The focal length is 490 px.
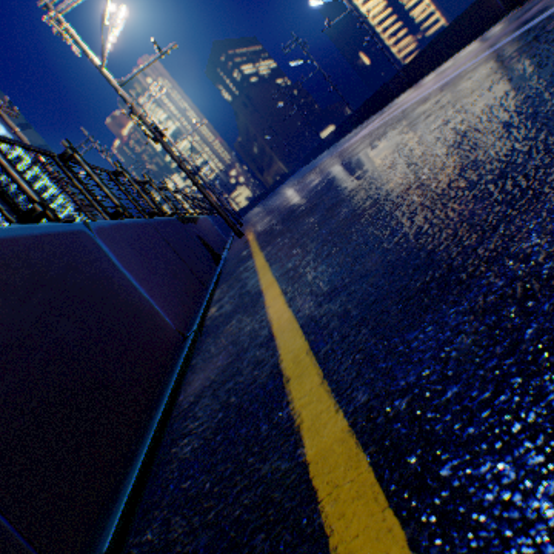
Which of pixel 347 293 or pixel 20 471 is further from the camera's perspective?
pixel 347 293

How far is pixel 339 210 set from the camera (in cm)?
481

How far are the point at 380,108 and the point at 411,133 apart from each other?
32293mm

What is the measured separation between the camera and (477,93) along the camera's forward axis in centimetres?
481

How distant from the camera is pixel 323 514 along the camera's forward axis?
42.6 inches

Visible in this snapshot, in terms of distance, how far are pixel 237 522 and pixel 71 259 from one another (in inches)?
99.6

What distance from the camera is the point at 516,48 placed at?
19.0 feet

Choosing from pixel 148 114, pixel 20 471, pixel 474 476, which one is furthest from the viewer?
pixel 148 114

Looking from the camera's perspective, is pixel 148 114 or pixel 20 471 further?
pixel 148 114

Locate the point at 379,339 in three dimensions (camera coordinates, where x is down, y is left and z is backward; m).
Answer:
(0.19, -0.33, -1.58)

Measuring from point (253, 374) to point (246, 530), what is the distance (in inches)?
40.5

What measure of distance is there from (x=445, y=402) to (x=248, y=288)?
369 centimetres

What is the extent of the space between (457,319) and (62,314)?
2.14m

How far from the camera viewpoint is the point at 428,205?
2.49 metres

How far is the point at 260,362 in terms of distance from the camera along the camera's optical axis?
7.71 feet

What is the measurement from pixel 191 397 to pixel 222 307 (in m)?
2.21

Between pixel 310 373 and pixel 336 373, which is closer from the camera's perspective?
pixel 336 373

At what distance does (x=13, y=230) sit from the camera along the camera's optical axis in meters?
2.93

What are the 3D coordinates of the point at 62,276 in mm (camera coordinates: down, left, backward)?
(-28, 1262, -3076)

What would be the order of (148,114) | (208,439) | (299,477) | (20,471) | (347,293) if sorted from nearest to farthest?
(299,477), (20,471), (208,439), (347,293), (148,114)

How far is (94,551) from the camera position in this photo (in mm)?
1678

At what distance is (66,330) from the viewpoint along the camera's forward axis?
266 centimetres

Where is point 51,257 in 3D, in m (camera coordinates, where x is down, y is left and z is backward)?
(-0.14, 1.35, -3.13)
